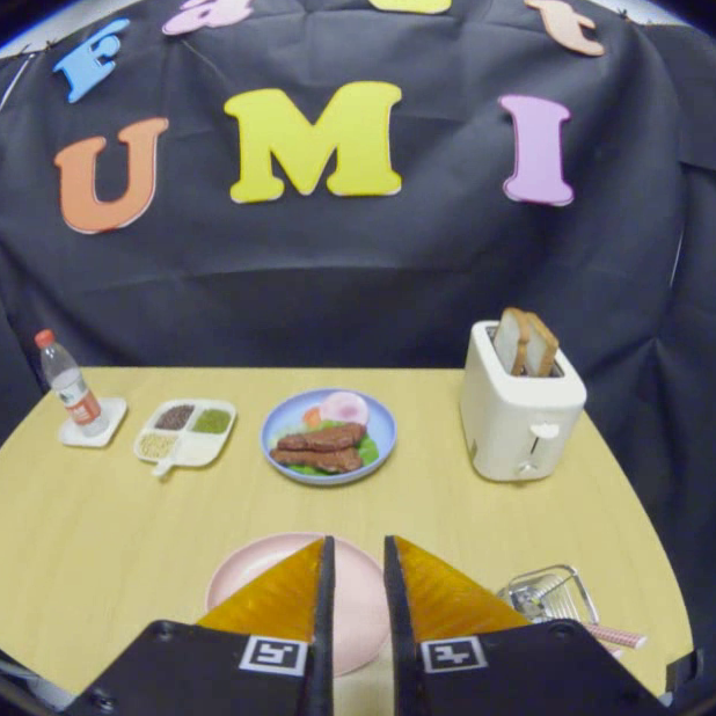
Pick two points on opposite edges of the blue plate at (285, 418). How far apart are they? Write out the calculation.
Actual span ≈ 20.0 cm
Opposite edges: (260, 436), (395, 436)
Span in the image = 395 − 260 = 135 px
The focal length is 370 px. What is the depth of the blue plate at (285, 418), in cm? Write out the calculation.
Depth = focal length × actual span ÷ span in the image = 370 × 20.0 ÷ 135 = 54.8 cm
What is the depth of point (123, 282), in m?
0.678
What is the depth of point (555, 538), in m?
0.389
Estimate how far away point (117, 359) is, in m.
0.791
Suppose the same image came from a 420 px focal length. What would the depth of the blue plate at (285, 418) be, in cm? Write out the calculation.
Depth = focal length × actual span ÷ span in the image = 420 × 20.0 ÷ 135 = 62.2 cm
